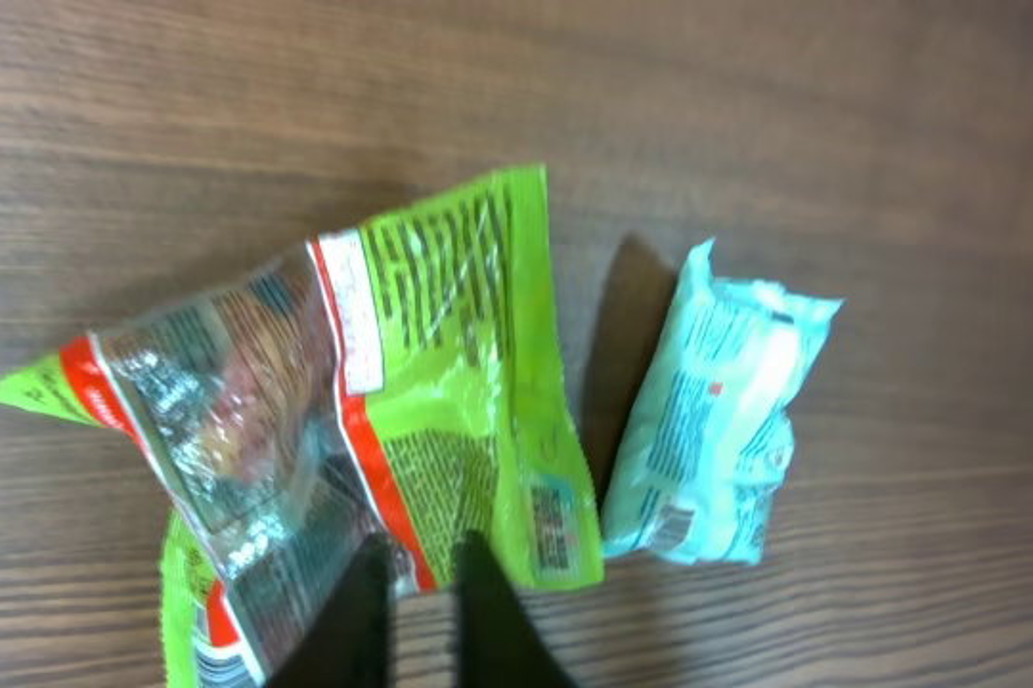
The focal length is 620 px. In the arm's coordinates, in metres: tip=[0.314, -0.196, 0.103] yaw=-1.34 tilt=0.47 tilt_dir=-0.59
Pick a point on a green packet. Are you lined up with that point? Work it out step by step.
Green packet: pixel (343, 381)
Where the gripper would land: (322, 425)
Offset right in the image ~ 0.007 m
Offset up in the image ~ 0.011 m
Image right, in the arm's axes = (cos(yaw), sin(yaw)) = (cos(-1.34), sin(-1.34)) = (0.229, -0.973)
Image up, in the arm's axes = (-sin(yaw), cos(yaw)) = (0.973, 0.229)
Move = offset right * image right + offset up * image up = 0.007 * (0.229, -0.973) + 0.011 * (0.973, 0.229) = (0.012, -0.004) m
Goal = tip + move = (0.314, -0.196) + (0.012, -0.004) = (0.326, -0.200) m
Length of the move = sqrt(0.012**2 + (-0.004)**2) = 0.013 m
Lined up (within 0.02 m)? 0.013 < 0.02, so yes
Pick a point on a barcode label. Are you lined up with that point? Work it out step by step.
Barcode label: pixel (676, 516)
Where the gripper would land: (322, 425)
Offset right in the image ~ 0.130 m
Offset up in the image ~ -0.048 m
Image right, in the arm's axes = (cos(yaw), sin(yaw)) = (cos(-1.34), sin(-1.34)) = (0.229, -0.973)
Image up, in the arm's axes = (-sin(yaw), cos(yaw)) = (0.973, 0.229)
Move = offset right * image right + offset up * image up = 0.130 * (0.229, -0.973) + (-0.048) * (0.973, 0.229) = (-0.017, -0.137) m
Goal = tip + move = (0.314, -0.196) + (-0.017, -0.137) = (0.297, -0.333) m
Length of the move = sqrt((-0.017)**2 + (-0.137)**2) = 0.138 m
Lined up (within 0.02 m)? 0.138 >= 0.02, so no
